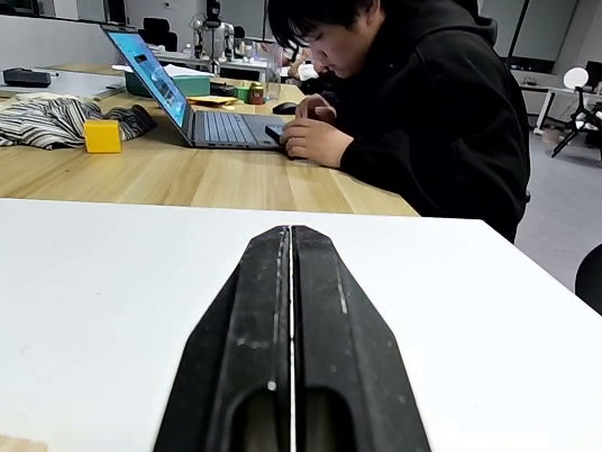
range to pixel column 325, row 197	20.4 in
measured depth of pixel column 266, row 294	2.6 in
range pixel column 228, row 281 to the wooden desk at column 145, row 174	20.0 in
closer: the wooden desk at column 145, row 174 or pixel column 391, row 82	the wooden desk at column 145, row 174
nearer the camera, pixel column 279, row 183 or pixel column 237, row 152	pixel column 279, row 183
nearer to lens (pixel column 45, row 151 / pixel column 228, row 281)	pixel column 228, row 281
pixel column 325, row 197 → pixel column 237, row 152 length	10.4 in
